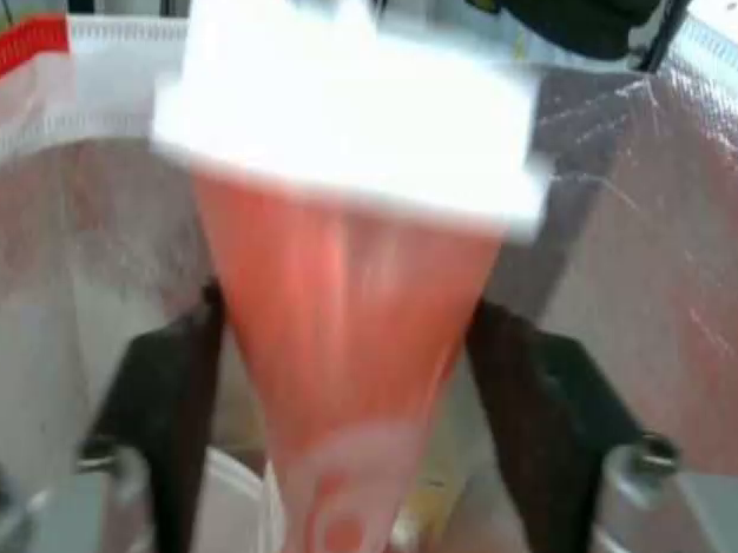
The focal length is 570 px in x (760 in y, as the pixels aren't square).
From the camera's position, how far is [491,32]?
83.7cm

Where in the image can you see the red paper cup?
[344,357]

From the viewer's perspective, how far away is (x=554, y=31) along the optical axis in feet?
2.645

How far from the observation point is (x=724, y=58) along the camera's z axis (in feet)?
0.640

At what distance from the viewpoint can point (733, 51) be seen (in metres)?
0.192

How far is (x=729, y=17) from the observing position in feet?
0.632

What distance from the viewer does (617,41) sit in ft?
2.665

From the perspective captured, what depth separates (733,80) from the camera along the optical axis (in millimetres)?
195
